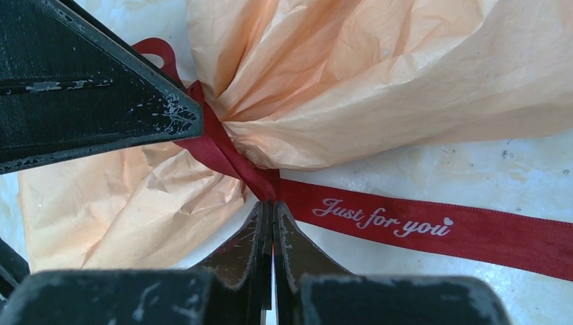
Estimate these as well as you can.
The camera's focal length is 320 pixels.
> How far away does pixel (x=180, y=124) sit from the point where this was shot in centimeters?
12 centimetres
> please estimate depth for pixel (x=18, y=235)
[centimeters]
29 centimetres
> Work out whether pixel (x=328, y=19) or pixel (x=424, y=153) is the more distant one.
Pixel (x=424, y=153)
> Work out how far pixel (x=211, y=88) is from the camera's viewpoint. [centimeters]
15 centimetres
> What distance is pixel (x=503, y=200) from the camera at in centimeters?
16 centimetres
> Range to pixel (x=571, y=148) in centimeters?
15 centimetres
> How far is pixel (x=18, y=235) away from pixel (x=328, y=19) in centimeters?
33 centimetres
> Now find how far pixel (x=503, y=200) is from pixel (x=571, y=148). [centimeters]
4 centimetres
